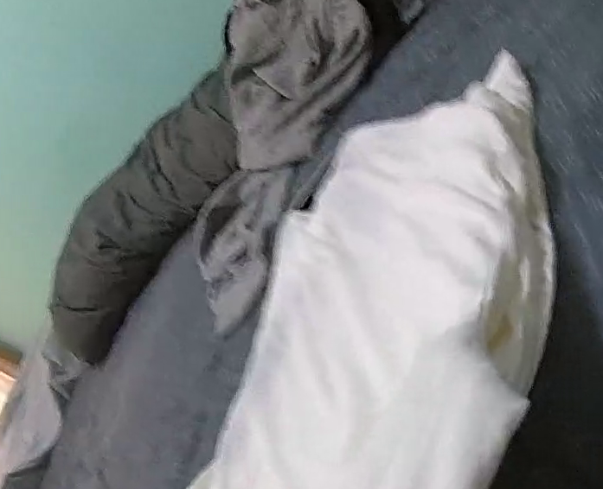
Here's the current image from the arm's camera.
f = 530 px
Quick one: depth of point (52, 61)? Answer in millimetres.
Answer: approximately 1260 mm
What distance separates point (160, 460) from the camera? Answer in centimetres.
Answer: approximately 50.5 cm
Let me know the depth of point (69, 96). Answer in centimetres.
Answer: approximately 132.3 cm
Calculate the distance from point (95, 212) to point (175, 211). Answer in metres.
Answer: approximately 0.255 m
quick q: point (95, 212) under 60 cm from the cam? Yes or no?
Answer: no
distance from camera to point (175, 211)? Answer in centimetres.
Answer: approximately 102.5 cm
